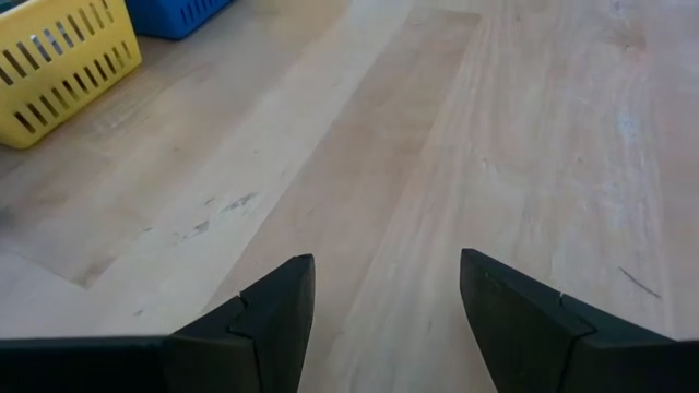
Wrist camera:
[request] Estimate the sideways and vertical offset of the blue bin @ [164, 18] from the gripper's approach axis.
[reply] You'd move 13.3 centimetres to the left and 9.0 centimetres up.
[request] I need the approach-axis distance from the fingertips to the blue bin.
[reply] 15.8 centimetres from the fingertips.
